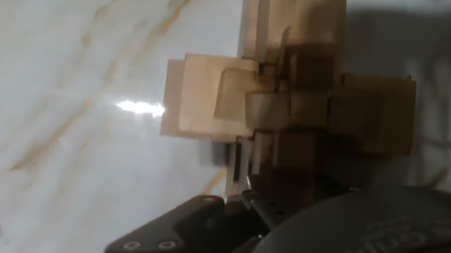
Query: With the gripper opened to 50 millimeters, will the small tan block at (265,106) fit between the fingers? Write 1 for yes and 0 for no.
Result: 1
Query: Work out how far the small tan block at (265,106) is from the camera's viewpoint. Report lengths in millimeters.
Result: 211 millimeters.
